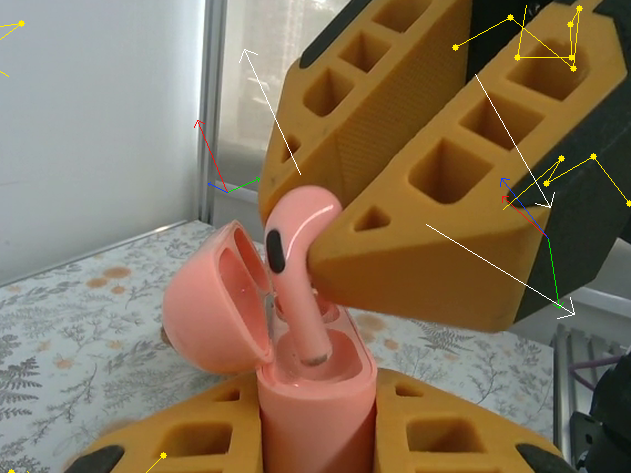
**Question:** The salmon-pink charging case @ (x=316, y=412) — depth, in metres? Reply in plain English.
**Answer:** The camera is separated from the salmon-pink charging case @ (x=316, y=412) by 0.068 m.

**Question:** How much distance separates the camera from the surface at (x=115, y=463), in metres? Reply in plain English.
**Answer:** The estimated depth of the surface at (x=115, y=463) from the camera is 0.063 m.

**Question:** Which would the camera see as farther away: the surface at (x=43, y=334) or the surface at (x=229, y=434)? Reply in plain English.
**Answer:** Of the surface at (x=43, y=334) and the surface at (x=229, y=434), the one with the larger depth is the surface at (x=43, y=334).

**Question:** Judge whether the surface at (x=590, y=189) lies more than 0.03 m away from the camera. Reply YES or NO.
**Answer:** YES

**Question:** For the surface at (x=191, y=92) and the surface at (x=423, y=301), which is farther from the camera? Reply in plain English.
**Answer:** For the surface at (x=191, y=92) versus the surface at (x=423, y=301), the deeper object is the surface at (x=191, y=92).

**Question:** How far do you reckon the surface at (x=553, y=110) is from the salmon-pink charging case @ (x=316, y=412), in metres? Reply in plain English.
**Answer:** The Euclidean distance from the surface at (x=553, y=110) to the salmon-pink charging case @ (x=316, y=412) measures 0.059 m.

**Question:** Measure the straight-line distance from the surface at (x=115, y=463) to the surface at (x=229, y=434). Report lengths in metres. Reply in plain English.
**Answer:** Between the surface at (x=115, y=463) and the surface at (x=229, y=434), the distance is 0.017 m.

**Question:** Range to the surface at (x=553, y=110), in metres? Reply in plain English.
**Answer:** The surface at (x=553, y=110) appears at a camera distance of 0.066 m.

